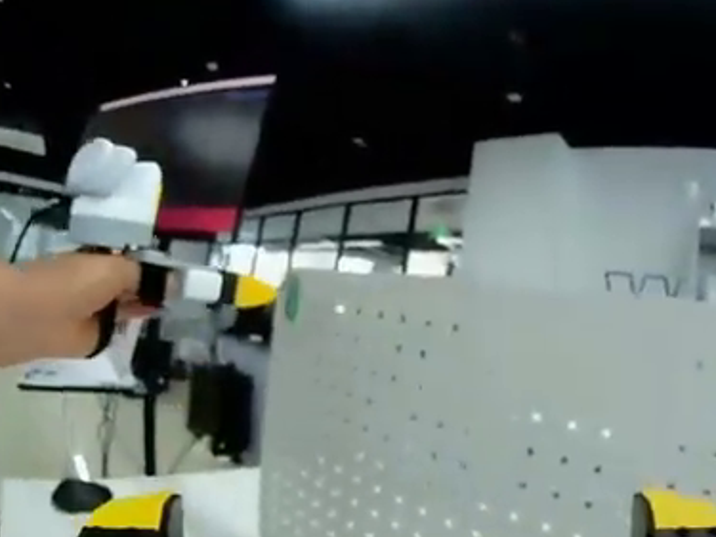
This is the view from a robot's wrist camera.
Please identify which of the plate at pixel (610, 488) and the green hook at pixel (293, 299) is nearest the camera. The plate
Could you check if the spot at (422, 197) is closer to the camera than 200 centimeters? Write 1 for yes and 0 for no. 0
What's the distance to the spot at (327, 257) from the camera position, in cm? 504.7 centimeters
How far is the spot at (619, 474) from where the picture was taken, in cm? 18.9 centimeters
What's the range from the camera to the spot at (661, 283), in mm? 2032 millimeters
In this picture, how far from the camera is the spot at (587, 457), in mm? 207 millimeters
